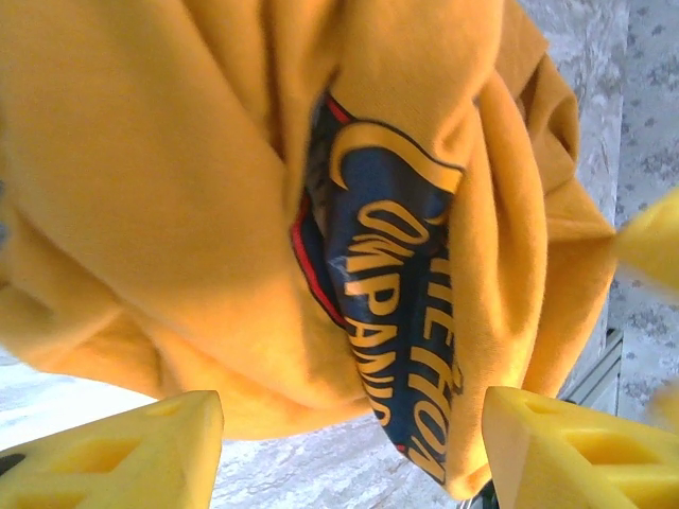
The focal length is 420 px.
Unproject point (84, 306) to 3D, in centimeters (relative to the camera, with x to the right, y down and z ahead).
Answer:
(-7.5, 1.5, 11.9)

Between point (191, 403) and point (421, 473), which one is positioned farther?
point (421, 473)

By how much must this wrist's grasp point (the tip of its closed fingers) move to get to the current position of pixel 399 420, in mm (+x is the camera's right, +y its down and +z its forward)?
(18, 23, 54)

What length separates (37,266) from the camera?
0.11m

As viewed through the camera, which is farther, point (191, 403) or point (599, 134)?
point (599, 134)

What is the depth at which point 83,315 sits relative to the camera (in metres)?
0.12

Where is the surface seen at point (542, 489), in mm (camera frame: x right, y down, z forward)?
(32, 38, 66)

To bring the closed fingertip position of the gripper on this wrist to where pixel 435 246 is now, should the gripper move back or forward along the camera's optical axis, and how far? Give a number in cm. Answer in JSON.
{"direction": "forward", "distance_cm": 2.4}

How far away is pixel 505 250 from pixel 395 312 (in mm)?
37

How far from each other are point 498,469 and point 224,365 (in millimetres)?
82

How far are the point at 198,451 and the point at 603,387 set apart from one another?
0.67 meters

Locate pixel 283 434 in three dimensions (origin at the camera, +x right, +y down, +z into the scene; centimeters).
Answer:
(-2.4, 7.2, 16.7)

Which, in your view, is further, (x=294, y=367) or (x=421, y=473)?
(x=421, y=473)

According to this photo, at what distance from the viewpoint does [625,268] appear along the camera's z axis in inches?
5.88

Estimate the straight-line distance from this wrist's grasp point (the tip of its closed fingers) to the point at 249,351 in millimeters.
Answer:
42

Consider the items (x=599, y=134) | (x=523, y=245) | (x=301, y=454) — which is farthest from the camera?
(x=599, y=134)

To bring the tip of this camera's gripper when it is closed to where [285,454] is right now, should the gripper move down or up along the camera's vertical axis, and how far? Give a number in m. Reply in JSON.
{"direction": "down", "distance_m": 0.067}

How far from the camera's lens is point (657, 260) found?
142 millimetres

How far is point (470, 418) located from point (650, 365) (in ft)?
2.17

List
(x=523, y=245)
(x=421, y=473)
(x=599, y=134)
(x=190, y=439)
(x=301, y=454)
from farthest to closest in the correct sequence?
1. (x=599, y=134)
2. (x=421, y=473)
3. (x=301, y=454)
4. (x=523, y=245)
5. (x=190, y=439)

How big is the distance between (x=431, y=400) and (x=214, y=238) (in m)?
0.09

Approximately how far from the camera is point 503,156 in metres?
0.11

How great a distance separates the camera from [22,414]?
0.442ft

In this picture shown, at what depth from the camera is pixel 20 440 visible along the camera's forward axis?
0.442ft

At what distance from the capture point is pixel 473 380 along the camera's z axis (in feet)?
0.38

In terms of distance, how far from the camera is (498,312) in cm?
11.1

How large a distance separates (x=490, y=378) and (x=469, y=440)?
2.4cm
